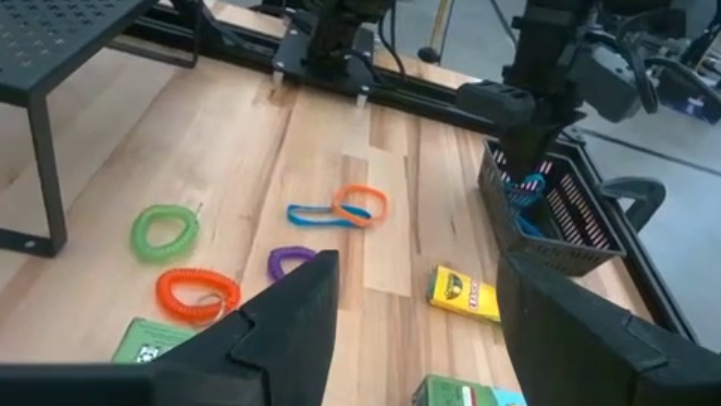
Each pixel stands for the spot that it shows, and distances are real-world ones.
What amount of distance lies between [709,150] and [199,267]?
3.917 m

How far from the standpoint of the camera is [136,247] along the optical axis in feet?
1.181

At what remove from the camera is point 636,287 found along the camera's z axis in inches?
19.33

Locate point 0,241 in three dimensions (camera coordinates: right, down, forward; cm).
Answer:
(-24.2, 2.5, 33.6)

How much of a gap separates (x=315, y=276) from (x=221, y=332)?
2.3 cm

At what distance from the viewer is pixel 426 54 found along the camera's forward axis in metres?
1.288

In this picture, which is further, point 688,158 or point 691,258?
point 688,158

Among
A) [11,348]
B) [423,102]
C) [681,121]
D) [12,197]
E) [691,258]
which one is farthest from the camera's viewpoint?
[681,121]

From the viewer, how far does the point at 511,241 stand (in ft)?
1.472

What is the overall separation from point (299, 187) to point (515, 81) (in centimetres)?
21.8

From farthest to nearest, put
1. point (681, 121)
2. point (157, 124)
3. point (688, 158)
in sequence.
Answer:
point (681, 121)
point (688, 158)
point (157, 124)

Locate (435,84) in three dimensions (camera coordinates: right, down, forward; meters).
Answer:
(0.106, -0.168, 0.677)

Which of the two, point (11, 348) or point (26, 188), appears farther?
point (26, 188)

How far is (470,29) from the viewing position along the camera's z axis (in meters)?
3.743

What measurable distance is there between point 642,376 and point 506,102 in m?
0.316

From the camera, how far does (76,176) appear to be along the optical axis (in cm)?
39.7

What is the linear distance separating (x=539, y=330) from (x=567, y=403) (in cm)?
1.3

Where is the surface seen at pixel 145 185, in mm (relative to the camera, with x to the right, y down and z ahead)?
(-179, -15, 411)

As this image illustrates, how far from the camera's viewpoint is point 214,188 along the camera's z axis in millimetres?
430

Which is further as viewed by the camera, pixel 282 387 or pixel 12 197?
pixel 12 197

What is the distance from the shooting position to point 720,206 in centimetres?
266.0

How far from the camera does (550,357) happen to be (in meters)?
0.080

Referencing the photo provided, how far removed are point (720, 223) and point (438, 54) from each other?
2.159 metres
